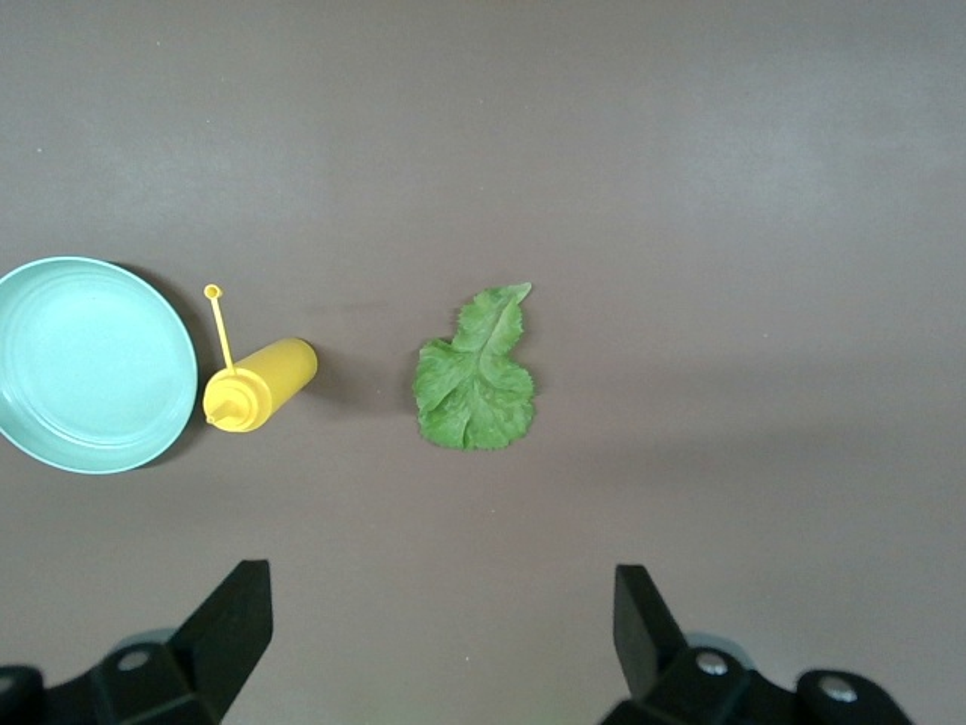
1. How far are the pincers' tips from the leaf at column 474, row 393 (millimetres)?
387 mm from the fingertips.
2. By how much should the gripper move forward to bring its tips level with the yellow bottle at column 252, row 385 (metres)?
0.249 m.
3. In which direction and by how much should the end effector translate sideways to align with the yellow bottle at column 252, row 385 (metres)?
Roughly 0.151 m to the left for the yellow bottle at column 252, row 385.
